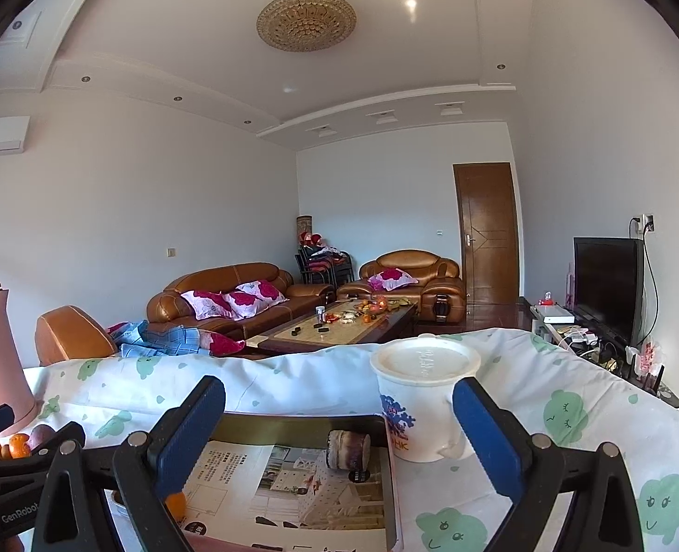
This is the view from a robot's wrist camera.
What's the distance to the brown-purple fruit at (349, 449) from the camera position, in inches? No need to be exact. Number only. 8
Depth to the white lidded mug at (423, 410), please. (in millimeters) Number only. 199
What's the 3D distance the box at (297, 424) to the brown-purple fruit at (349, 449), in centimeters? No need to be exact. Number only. 6
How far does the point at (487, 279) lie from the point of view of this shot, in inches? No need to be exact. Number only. 151
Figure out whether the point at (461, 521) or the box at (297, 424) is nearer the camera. point at (461, 521)
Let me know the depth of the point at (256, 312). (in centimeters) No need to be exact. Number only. 263
